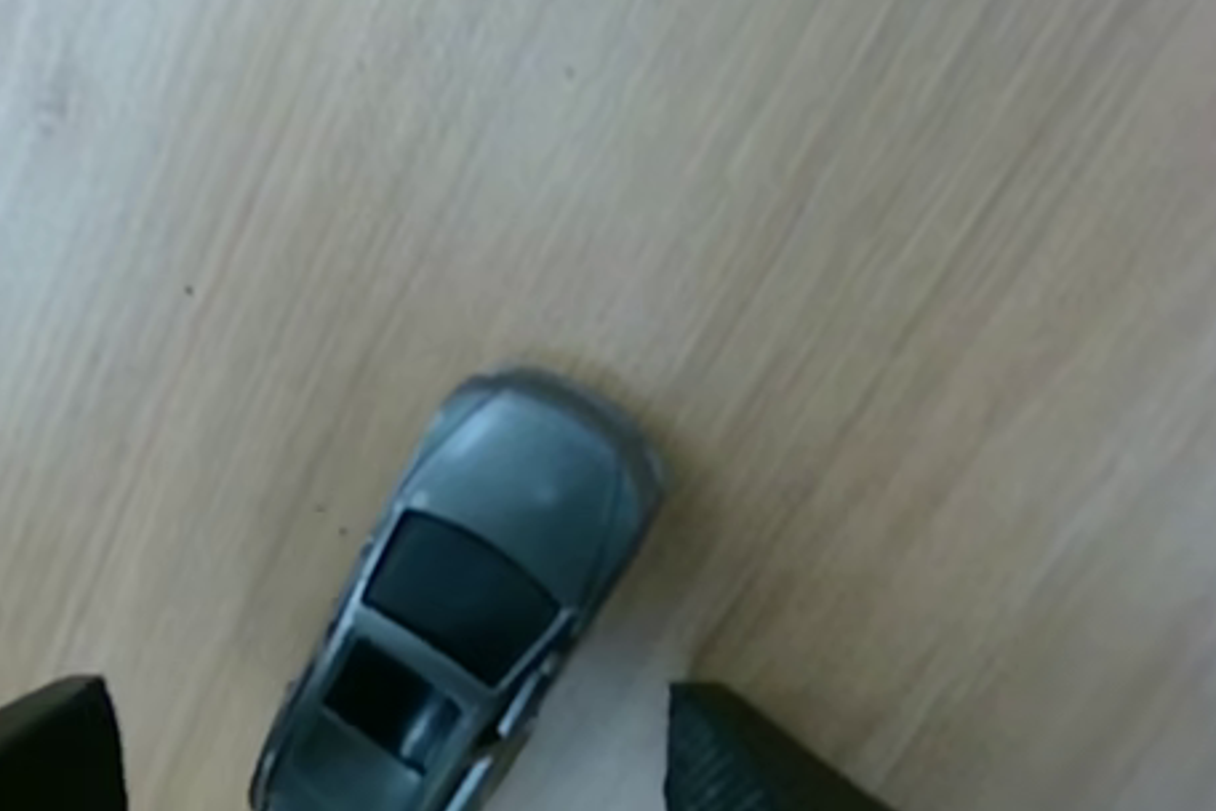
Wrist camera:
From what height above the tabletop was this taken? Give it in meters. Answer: 0.097
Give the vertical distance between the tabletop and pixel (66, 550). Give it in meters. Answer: 0.000
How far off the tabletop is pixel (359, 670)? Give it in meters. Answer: 0.015
